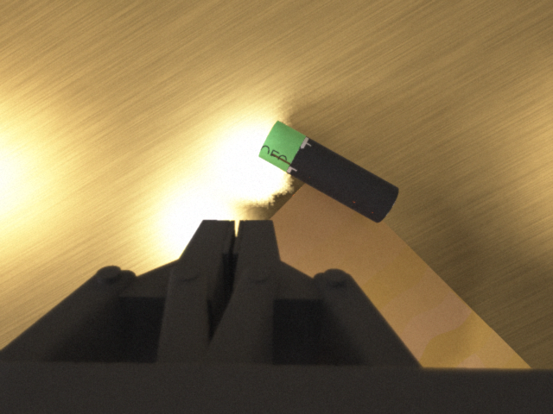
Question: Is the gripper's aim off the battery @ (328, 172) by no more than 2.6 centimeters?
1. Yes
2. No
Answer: 2

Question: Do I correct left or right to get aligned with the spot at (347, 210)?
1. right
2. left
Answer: 1

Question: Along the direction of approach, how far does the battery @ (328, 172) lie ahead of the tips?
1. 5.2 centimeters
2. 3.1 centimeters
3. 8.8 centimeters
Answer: 3

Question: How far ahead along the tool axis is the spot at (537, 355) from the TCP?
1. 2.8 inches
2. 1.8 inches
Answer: 1

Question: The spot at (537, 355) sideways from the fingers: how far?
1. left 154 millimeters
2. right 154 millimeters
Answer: 2

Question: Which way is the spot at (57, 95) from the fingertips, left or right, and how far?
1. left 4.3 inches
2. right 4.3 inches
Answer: 1

